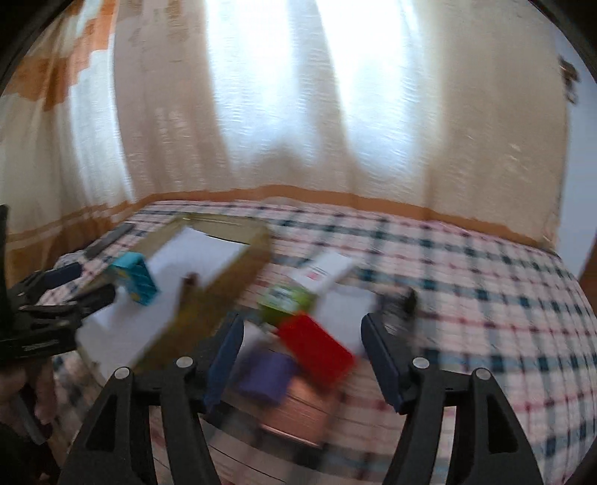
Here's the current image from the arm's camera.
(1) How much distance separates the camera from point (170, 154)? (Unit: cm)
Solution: 51.8cm
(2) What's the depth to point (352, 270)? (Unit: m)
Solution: 0.280m
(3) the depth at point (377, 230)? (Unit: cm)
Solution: 38.1cm
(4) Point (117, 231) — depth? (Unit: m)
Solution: 0.467m
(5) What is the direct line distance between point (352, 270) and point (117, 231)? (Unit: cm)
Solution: 59.2cm
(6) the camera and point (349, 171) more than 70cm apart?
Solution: no
